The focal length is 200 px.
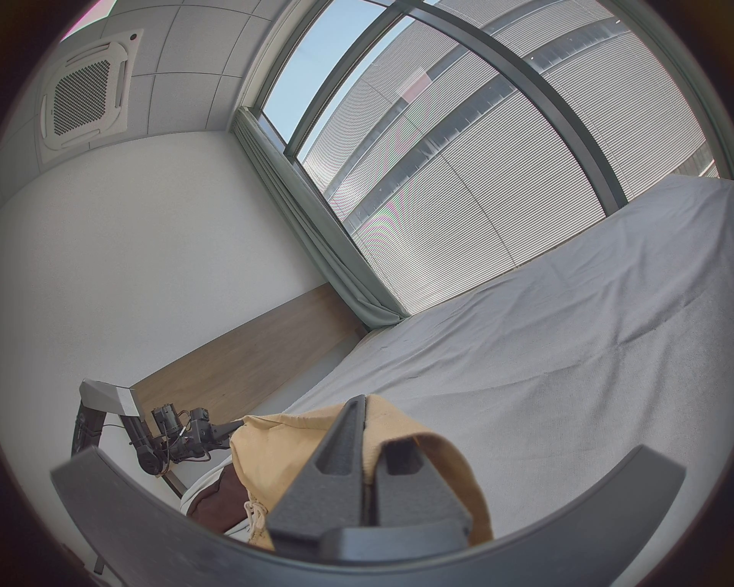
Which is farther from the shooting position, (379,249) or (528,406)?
(379,249)

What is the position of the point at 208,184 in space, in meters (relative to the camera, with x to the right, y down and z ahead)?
(-1.212, -0.833, 1.139)

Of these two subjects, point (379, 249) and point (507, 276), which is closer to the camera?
point (507, 276)

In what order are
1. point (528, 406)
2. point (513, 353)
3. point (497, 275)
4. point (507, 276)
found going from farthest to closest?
point (497, 275), point (507, 276), point (513, 353), point (528, 406)

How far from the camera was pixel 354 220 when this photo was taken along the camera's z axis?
128.5 centimetres

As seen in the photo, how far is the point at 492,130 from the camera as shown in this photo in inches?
27.03

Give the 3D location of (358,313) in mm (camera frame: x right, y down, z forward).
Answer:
(-56, 127, 1278)

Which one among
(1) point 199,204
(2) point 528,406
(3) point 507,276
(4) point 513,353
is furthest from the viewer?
(1) point 199,204

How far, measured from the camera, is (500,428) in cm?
21.8

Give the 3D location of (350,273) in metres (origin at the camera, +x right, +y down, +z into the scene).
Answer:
(-0.105, -0.132, 1.273)

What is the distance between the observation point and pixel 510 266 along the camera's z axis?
2.877 ft

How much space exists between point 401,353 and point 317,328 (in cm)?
64.3

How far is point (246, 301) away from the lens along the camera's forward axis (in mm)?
1042

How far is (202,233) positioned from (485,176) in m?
1.65

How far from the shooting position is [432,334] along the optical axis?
72.3 centimetres

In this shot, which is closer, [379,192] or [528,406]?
[528,406]

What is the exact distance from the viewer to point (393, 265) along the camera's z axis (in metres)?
1.24

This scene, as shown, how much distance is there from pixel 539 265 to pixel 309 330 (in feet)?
3.94

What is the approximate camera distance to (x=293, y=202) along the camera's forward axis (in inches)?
51.38

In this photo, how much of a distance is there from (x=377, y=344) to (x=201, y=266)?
1.11 metres

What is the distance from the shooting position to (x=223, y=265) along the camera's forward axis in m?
1.03

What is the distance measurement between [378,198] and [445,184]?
0.41 metres

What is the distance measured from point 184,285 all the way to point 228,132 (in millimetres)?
1834
